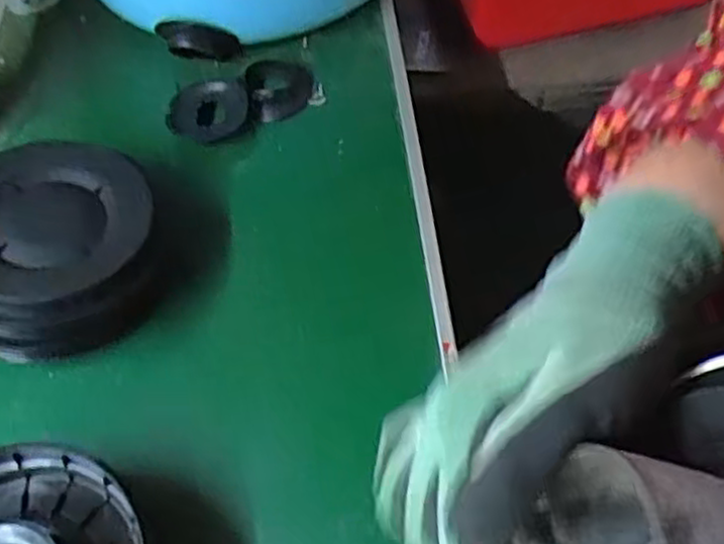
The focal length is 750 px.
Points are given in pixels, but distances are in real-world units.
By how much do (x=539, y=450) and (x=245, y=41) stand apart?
1.560 feet

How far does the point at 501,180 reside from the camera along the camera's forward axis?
2.662 ft

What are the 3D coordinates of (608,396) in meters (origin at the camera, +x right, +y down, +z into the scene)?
(0.077, 0.039, 0.236)

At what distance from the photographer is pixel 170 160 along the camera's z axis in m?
0.554

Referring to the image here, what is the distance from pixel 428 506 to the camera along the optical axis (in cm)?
26.3

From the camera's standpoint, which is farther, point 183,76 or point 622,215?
point 183,76

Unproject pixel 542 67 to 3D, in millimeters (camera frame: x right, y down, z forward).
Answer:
(188, -213, 787)

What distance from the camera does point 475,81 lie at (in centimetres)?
79.9

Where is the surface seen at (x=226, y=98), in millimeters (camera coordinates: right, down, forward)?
(-102, -131, 566)

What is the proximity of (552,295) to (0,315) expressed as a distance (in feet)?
1.003

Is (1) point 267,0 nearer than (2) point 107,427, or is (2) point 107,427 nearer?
(2) point 107,427

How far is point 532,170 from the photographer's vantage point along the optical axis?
0.811m

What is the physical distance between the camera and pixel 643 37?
2.676 feet

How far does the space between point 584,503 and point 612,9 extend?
2.206 feet

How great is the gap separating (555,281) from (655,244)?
0.125 ft

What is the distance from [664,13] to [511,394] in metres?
0.709

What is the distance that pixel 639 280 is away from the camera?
0.271m

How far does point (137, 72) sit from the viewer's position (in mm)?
601

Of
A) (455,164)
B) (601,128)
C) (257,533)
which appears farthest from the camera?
(455,164)

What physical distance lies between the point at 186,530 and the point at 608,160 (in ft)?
0.943

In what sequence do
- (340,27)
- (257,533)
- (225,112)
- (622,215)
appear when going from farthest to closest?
(340,27) → (225,112) → (257,533) → (622,215)

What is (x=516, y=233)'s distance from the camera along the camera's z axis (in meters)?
0.842

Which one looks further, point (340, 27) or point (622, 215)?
point (340, 27)
